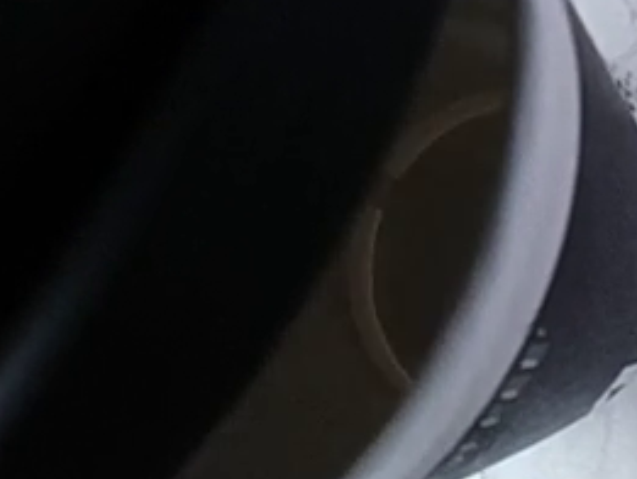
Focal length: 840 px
Could you tell me how far apart the spot at 635,362 and the spot at 633,472 really are?
20 mm
How far back from the lens is the spot at 633,472?
140 mm
Let me know whether the spot at 616,20 is farther from the camera than 90 mm.
yes
Is the camera more than 70 mm away from the spot at 635,362?
yes
